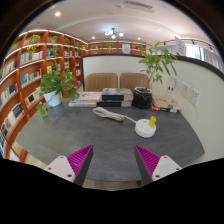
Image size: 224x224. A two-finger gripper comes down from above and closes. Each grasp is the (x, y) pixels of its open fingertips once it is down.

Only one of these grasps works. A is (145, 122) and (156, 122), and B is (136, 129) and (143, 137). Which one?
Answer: A

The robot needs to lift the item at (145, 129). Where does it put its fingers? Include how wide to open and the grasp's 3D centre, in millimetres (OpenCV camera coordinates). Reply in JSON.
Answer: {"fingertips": [[148, 119], [156, 126]], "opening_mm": 59, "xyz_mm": [188, 52, 375]}

